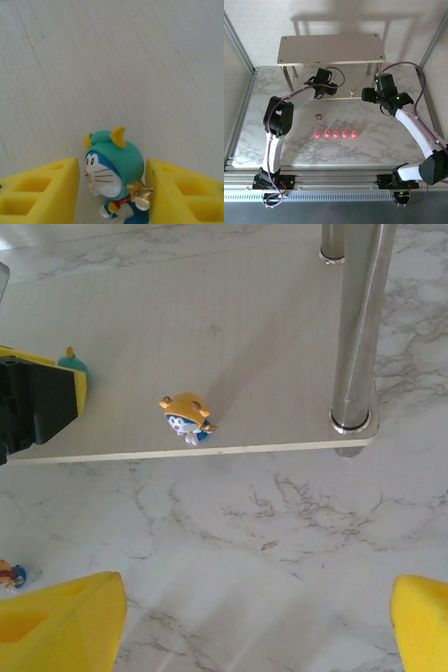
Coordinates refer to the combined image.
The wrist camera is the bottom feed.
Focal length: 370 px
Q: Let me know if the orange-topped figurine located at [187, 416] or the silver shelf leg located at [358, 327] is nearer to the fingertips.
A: the silver shelf leg
